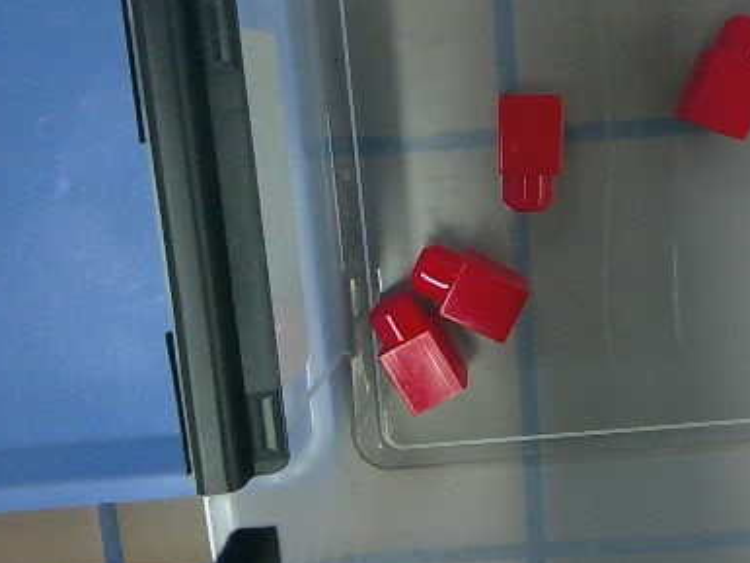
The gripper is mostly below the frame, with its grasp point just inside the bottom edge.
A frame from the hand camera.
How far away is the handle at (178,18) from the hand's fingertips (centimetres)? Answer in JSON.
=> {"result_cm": 21}
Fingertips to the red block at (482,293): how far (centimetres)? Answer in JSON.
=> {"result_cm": 28}
